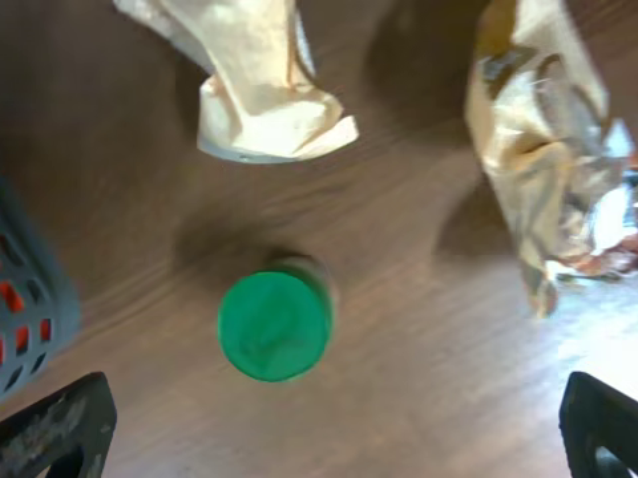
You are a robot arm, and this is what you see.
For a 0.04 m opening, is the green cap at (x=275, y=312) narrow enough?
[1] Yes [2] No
2
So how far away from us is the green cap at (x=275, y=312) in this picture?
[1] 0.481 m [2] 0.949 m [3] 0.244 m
3
